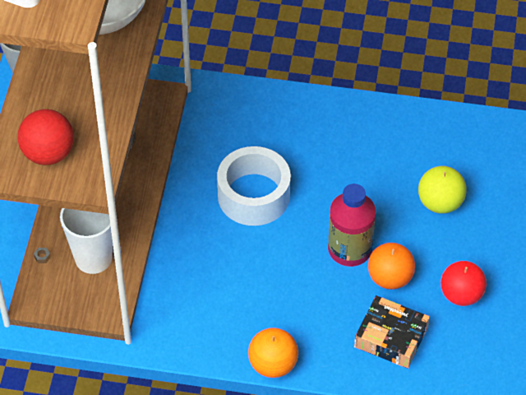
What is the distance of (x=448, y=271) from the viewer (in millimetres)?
2295

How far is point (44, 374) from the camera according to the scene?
128.65 inches

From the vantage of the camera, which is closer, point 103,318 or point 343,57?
point 103,318

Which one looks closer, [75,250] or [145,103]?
[75,250]

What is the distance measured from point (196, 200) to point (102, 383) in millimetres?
930

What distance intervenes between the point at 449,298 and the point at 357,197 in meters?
0.184

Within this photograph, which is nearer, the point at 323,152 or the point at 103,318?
the point at 103,318

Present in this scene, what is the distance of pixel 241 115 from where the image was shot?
250.7 centimetres

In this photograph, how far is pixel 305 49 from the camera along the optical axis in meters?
3.732

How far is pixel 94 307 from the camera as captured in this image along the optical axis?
7.549ft

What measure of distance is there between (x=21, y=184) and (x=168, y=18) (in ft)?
5.809

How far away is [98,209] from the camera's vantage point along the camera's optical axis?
6.706ft

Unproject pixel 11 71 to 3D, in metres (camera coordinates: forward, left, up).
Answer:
(2.540, 0.369, 0.185)

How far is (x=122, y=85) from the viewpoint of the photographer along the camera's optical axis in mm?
2144

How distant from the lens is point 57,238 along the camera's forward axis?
93.11 inches

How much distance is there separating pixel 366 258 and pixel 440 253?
0.103 meters

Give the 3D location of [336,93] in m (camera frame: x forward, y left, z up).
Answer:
(2.531, -0.108, 0.152)

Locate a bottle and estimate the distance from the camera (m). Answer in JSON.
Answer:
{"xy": [351, 226], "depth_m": 2.281}
